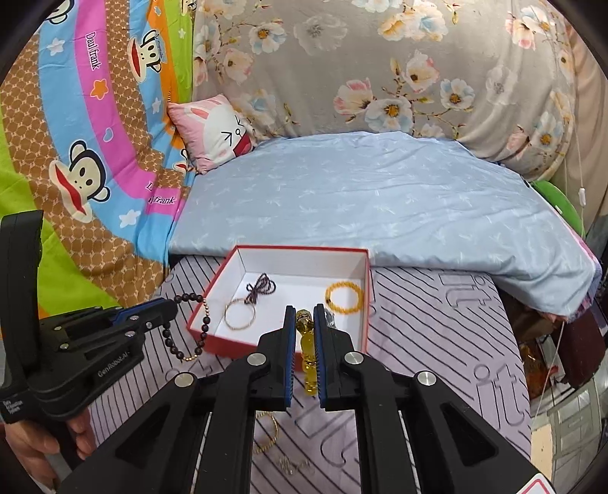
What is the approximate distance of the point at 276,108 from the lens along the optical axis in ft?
3.11

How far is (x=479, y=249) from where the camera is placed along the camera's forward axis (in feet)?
1.22

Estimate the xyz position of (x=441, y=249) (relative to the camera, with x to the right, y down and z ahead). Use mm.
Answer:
(253, -12, 387)

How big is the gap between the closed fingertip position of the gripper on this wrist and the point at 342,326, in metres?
0.22

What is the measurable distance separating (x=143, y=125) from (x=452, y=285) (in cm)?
95.6

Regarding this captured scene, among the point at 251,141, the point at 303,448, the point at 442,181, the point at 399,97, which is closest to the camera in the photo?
the point at 303,448

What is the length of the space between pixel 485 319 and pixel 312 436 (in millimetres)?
311

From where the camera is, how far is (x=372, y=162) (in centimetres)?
75.7

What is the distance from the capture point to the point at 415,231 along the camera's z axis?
1.402 ft

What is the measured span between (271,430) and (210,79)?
1.29m

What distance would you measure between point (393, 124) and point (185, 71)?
38.16 inches

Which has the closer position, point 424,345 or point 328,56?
point 424,345

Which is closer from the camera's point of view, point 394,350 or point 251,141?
point 394,350

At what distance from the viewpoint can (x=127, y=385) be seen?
0.25 metres

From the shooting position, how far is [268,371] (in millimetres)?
72

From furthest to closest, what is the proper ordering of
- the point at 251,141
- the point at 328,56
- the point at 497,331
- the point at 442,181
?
1. the point at 251,141
2. the point at 328,56
3. the point at 442,181
4. the point at 497,331

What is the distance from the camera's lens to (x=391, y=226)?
445 millimetres

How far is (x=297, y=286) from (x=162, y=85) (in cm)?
88.1

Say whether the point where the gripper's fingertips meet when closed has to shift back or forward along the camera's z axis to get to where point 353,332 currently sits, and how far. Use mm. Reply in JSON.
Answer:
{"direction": "forward", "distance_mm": 190}

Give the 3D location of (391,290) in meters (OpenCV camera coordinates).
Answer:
(0.141, 0.057, 0.366)

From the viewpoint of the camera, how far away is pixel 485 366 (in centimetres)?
22.8

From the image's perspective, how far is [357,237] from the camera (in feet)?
1.41

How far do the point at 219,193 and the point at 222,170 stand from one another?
24.3cm

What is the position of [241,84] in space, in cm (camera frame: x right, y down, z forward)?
(-30.2, -80.6, 86.5)

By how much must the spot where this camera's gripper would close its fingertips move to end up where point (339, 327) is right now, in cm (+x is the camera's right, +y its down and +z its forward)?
(4.9, 6.7, 19.8)

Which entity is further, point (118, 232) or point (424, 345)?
point (118, 232)

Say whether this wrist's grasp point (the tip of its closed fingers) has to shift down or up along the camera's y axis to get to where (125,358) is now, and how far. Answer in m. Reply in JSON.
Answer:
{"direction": "down", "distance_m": 0.021}
